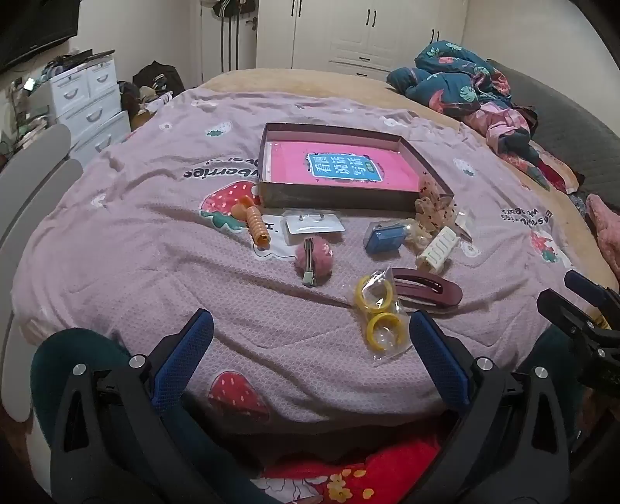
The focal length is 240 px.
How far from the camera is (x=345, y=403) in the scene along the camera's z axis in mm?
168

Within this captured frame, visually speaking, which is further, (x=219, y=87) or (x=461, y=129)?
(x=219, y=87)

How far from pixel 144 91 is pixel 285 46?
1544 millimetres

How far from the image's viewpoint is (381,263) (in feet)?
0.864

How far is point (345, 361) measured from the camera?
19.0 centimetres

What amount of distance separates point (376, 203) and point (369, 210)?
1.5 cm

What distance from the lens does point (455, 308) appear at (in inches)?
8.89

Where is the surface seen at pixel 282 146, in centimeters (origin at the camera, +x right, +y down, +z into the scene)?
(-5.2, -19.4, 43.1)

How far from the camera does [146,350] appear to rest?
0.540 ft

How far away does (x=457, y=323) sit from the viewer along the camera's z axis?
219 mm

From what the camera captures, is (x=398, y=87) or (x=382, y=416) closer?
(x=382, y=416)

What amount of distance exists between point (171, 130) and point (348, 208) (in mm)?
443

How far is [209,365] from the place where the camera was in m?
0.174

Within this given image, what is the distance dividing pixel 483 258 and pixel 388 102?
3.024ft

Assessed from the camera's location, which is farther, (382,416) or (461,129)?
(461,129)

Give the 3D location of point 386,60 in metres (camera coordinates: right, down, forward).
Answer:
(0.878, -2.124, 1.991)

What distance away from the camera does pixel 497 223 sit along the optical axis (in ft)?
1.160
